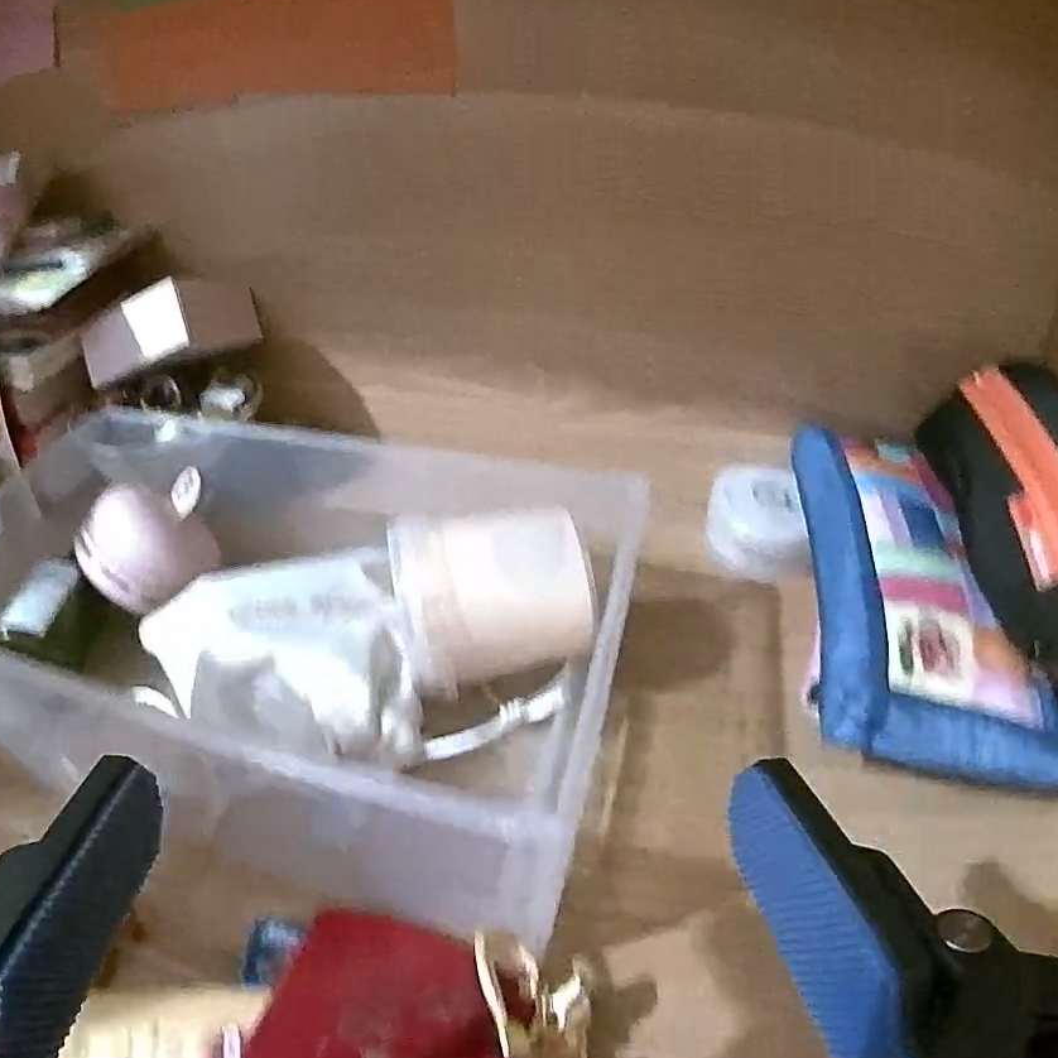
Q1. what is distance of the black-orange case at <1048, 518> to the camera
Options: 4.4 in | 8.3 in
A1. 8.3 in

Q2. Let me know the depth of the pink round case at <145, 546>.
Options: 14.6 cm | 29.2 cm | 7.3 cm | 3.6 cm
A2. 29.2 cm

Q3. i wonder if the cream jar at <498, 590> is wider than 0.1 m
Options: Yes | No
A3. No

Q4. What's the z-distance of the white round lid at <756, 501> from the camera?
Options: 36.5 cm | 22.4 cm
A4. 36.5 cm

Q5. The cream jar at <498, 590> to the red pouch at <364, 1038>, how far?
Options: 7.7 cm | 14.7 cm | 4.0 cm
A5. 14.7 cm

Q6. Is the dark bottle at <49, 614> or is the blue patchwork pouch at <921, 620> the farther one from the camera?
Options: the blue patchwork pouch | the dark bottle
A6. the dark bottle

